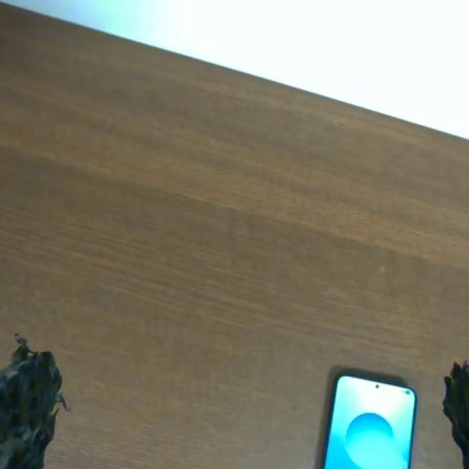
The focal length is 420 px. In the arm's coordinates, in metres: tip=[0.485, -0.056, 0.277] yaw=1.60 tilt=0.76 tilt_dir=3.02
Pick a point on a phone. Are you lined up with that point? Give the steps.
Phone: pixel (369, 435)
Where the gripper would land if lowered vertically: (210, 367)
Error right in the image ≈ 0.138 m
Error up in the image ≈ -0.055 m
Image right, in the arm's axes = (cos(yaw), sin(yaw)) = (cos(1.60), sin(1.60)) = (-0.029, 1.000)
Image up, in the arm's axes = (-sin(yaw), cos(yaw)) = (-1.000, -0.029)
Move = error right × image right + error up × image up = 0.138 × (-0.029, 1.000) + (-0.055) × (-1.000, -0.029) = (0.051, 0.140) m
Target = tip + move = (0.485, -0.056) + (0.051, 0.140) = (0.536, 0.084) m
Length of the move = √(0.051² + 0.140²) = 0.149 m
Lined up (within 0.02 m)? 0.149 ≥ 0.02, so no
